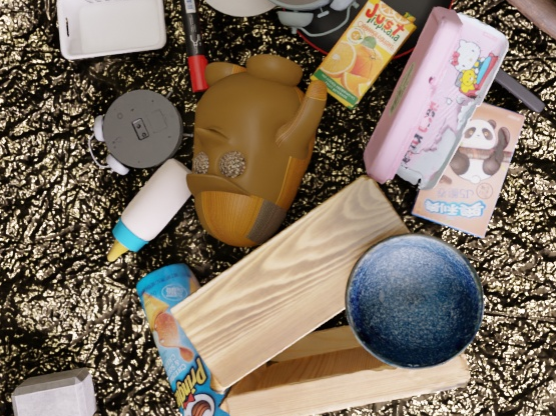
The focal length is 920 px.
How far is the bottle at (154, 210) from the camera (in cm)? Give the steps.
Endpoints: (186, 167), (108, 261)
True span ≈ 14.8 cm
Span in pixels = sqrt((186 - 108)^2 + (261 - 167)^2) = 122 px
Distance from the camera = focal length * true span / span in pixels = 920 * 14.8 / 122 = 111.6 cm
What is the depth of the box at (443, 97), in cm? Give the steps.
Endpoints: (466, 14), (385, 182)
True span ≈ 20.6 cm
Span in pixels = sqrt((466 - 385)^2 + (182 - 14)^2) = 187 px
Distance from the camera = focal length * true span / span in pixels = 920 * 20.6 / 187 = 101.3 cm
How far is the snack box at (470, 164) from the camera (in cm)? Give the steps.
Endpoints: (491, 105), (447, 226)
True span ≈ 15.1 cm
Span in pixels = sqrt((491 - 447)^2 + (226 - 105)^2) = 129 px
Distance from the camera = focal length * true span / span in pixels = 920 * 15.1 / 129 = 107.7 cm
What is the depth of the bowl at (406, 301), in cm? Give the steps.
Endpoints: (345, 301), (483, 301)
True span ≈ 11.9 cm
Span in pixels = 483 - 345 = 138 px
Distance from the camera = focal length * true span / span in pixels = 920 * 11.9 / 138 = 79.3 cm
